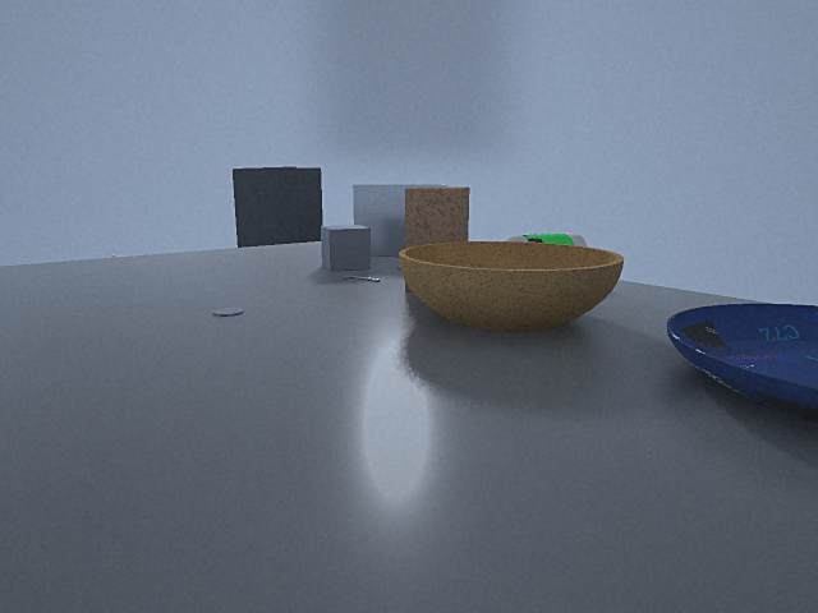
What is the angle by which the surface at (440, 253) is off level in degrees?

80

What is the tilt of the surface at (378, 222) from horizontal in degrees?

90

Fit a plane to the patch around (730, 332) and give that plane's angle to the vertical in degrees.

55

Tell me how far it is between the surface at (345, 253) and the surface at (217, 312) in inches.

9.3

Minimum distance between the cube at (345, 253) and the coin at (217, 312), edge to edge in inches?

8.0

